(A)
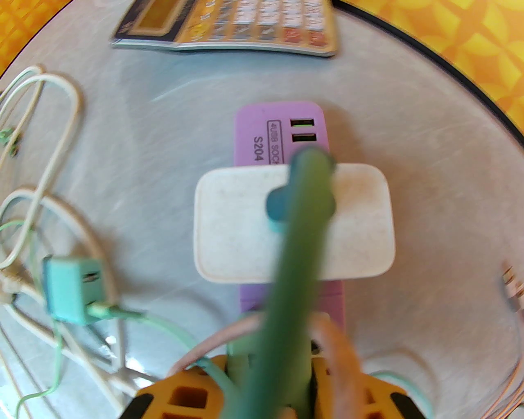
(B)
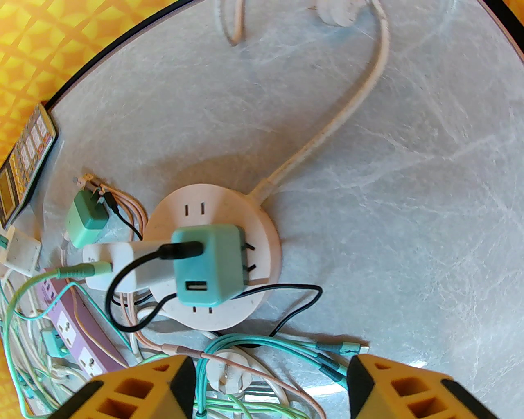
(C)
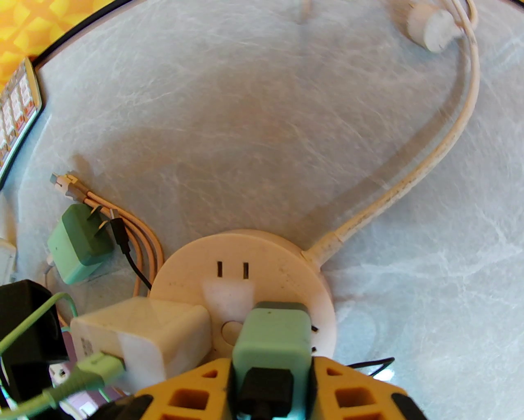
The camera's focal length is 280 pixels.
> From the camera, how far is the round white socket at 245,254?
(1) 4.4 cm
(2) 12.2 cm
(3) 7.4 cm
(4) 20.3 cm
2
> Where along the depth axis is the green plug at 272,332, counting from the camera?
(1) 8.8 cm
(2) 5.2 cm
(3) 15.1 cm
1
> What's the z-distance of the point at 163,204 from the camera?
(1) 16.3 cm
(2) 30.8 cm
1
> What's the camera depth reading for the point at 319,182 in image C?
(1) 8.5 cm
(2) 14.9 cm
2
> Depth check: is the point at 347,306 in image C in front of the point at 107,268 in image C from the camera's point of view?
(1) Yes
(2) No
1
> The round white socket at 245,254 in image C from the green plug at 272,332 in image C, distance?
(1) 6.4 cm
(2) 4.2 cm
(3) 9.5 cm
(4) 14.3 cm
2
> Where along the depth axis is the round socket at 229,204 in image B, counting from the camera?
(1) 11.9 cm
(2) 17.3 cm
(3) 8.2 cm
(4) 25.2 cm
2
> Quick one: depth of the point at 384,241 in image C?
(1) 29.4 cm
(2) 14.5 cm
2
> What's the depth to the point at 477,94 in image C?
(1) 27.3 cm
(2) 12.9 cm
2
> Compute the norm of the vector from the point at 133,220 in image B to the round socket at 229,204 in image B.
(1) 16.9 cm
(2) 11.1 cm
2
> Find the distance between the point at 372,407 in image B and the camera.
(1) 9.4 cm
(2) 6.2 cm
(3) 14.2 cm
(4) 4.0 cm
2
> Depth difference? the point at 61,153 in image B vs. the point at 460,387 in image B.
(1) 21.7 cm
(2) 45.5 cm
1
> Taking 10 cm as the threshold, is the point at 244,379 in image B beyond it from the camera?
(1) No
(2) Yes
2
